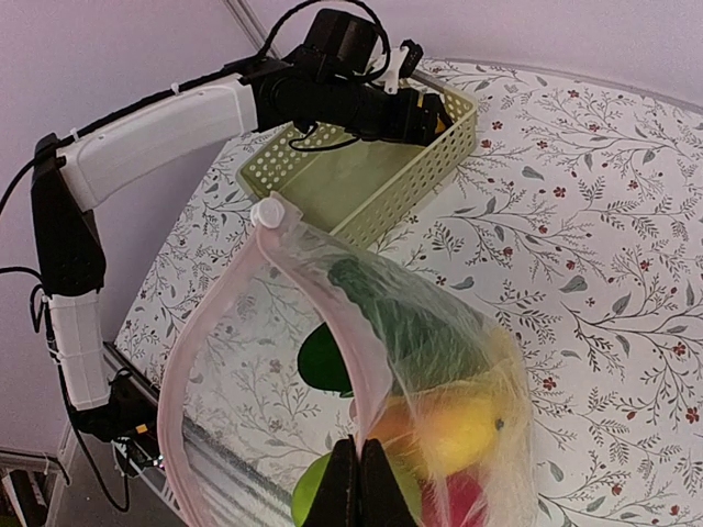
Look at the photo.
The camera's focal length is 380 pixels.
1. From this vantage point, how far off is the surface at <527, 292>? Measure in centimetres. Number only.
38.9
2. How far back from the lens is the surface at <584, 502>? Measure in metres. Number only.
0.274
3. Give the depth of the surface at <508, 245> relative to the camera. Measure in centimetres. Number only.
42.0
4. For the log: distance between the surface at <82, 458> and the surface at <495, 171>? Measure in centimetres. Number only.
85.9
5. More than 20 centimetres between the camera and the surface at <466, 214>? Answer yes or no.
yes
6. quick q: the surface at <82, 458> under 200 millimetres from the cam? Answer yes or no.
no
